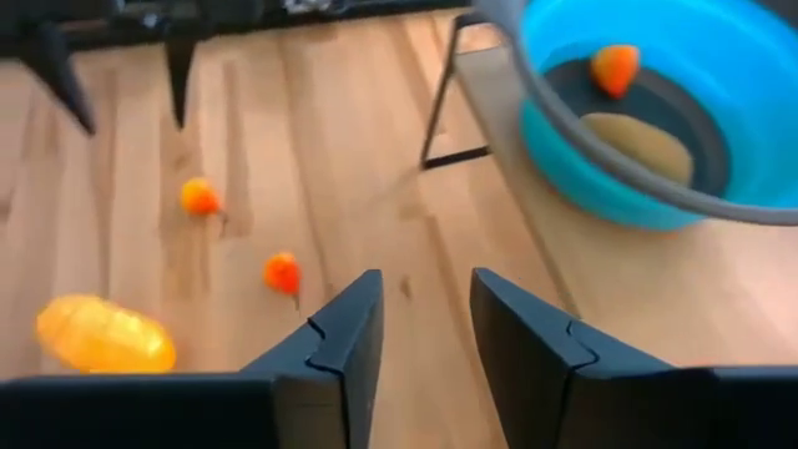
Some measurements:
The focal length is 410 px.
What lateral correction lines the TCP up with the blue bowl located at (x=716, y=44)?
Right 20.0 cm
How far past the fingertips, in the pointing direction, is the blue bowl?
Roughly 19.5 cm
